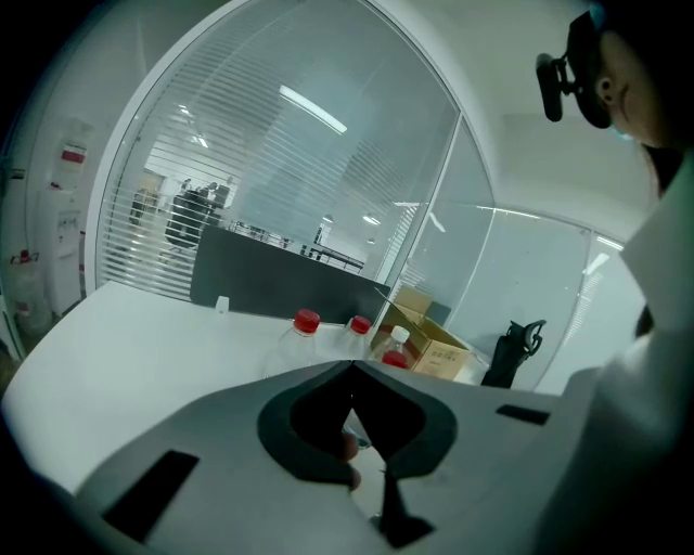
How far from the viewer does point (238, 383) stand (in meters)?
0.26

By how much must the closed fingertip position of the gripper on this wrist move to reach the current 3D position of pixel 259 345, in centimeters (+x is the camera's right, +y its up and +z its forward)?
(-25.1, -13.1, 28.1)

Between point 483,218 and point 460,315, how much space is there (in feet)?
3.53

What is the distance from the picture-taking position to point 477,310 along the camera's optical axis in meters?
1.46

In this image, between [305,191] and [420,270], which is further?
[420,270]

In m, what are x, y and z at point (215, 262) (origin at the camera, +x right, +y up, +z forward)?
(-0.378, 0.040, 0.384)

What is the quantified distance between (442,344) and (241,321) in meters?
0.58

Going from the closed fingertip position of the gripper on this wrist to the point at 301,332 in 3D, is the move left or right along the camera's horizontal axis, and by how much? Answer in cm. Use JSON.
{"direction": "left", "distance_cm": 6.7}

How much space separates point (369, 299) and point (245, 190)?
662 mm

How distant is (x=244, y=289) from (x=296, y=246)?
241mm

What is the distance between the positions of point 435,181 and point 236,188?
3.230 feet

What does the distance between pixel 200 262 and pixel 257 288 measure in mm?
187

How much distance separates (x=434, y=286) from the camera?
3.913 feet

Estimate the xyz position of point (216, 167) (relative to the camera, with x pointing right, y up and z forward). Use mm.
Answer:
(-397, 328, 351)

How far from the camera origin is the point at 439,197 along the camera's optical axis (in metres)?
0.89

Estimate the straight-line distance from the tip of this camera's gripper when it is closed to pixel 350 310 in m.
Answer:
0.62

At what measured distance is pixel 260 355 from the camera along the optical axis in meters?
0.36

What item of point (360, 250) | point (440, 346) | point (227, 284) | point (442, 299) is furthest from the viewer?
point (442, 299)

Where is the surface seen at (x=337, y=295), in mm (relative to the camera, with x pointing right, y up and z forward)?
(-47, -74, 659)

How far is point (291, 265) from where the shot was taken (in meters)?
0.51

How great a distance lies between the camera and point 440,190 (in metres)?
0.87

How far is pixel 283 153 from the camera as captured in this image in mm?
441

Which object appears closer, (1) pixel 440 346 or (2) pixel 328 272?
(1) pixel 440 346

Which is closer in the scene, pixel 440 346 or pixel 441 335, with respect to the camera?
pixel 440 346

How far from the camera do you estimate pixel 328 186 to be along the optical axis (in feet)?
1.85

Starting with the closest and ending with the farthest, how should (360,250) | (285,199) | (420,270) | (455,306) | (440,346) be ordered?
(440,346) < (285,199) < (360,250) < (420,270) < (455,306)

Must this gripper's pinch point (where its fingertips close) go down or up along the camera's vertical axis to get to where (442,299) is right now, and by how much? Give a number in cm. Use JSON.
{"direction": "down", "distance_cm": 15.3}
